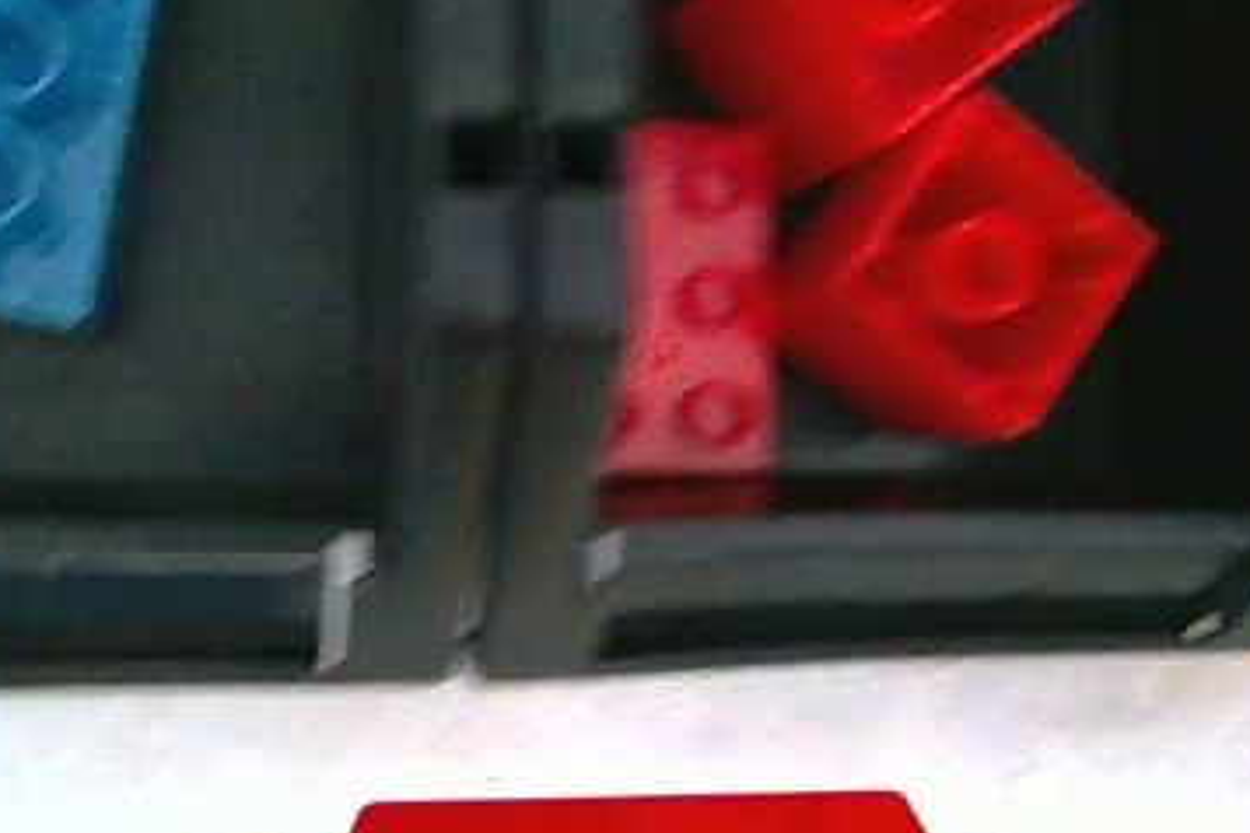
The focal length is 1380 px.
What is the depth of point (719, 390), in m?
0.19
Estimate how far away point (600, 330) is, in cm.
12.6
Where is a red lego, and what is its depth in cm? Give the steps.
Pixel: (964, 271)
Opposite edges: (862, 408), (1054, 149)
Span in the image = √((1054 − 862)² + (408 − 149)²) = 322 px
Actual span ≈ 4.5 cm
Depth = focal length × actual span / span in the image = 1380 × 4.5 / 322 = 19.3 cm
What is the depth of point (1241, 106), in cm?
19.4
